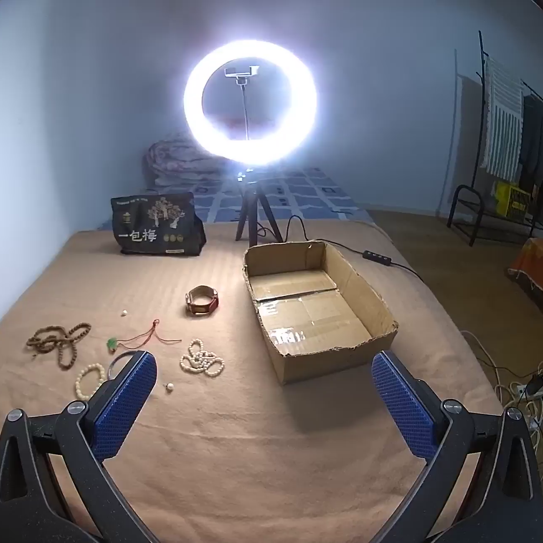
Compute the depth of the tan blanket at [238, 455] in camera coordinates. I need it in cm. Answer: approximately 23 centimeters
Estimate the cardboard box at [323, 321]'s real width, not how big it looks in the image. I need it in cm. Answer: approximately 19 centimeters
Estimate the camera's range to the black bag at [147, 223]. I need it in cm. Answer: approximately 56 centimeters
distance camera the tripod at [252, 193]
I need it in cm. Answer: approximately 53 centimeters
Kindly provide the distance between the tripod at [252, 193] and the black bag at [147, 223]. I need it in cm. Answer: approximately 26 centimeters
